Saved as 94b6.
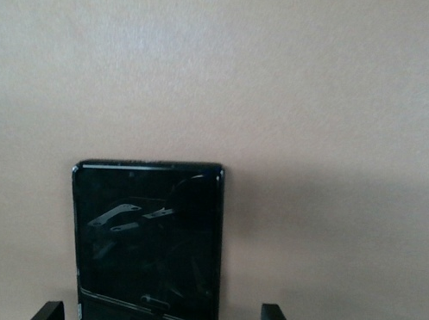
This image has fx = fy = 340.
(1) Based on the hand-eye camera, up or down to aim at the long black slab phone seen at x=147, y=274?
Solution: Up.
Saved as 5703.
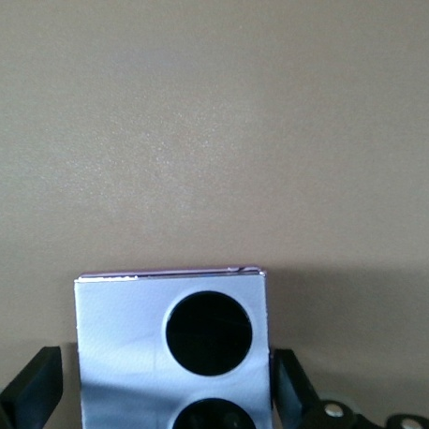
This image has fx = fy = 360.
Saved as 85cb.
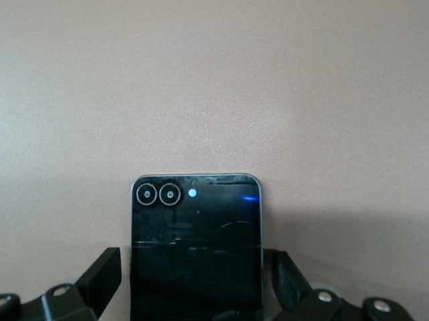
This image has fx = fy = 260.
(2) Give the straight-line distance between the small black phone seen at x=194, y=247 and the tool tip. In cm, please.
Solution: Approximately 2.8 centimetres.
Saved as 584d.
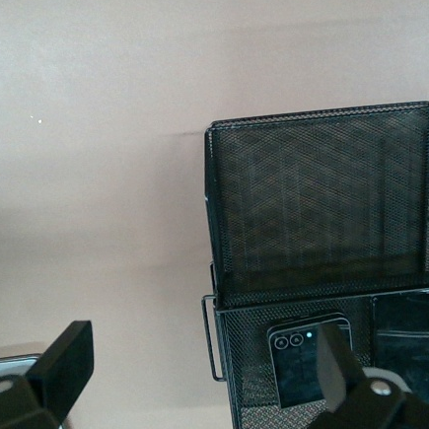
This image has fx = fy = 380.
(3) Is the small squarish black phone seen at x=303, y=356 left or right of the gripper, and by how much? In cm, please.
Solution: Right: 7.3 centimetres.
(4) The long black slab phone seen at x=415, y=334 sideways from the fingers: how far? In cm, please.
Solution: Right: 17.2 centimetres.
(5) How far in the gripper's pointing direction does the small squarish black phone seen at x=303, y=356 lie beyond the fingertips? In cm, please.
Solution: Approximately 15.9 centimetres.
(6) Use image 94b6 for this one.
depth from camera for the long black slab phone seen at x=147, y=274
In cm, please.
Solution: Approximately 16.4 centimetres.
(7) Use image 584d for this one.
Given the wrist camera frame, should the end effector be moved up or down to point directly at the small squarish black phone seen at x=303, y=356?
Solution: Down.
